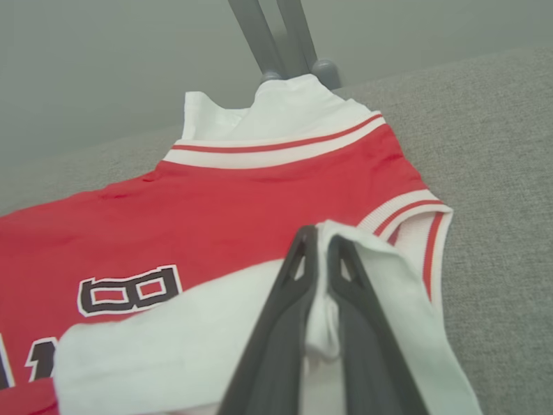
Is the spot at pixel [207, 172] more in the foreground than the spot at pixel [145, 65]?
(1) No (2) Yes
(2) Yes
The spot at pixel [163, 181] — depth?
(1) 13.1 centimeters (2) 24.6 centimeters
(2) 24.6 centimeters
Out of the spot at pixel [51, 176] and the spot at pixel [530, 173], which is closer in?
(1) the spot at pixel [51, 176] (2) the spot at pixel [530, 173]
(2) the spot at pixel [530, 173]
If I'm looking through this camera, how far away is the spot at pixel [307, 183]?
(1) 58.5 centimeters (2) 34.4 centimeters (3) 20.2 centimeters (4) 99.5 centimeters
(3) 20.2 centimeters
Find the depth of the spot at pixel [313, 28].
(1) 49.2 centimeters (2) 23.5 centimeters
(1) 49.2 centimeters
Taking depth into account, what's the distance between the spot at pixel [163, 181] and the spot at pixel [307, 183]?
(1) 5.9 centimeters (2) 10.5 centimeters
(2) 10.5 centimeters
